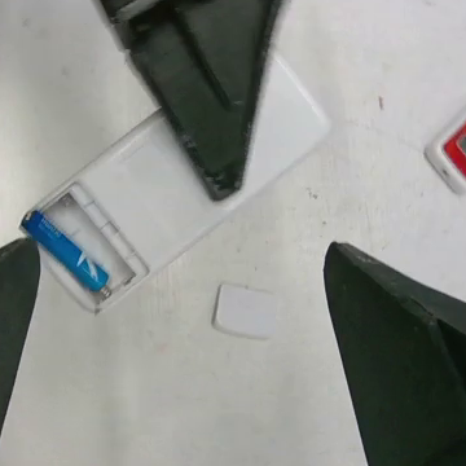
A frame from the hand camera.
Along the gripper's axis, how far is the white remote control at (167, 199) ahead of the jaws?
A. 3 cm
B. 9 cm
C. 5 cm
C
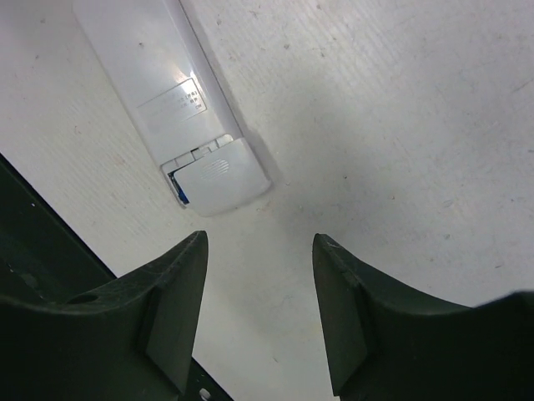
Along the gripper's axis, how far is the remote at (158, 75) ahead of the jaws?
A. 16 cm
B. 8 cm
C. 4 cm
B
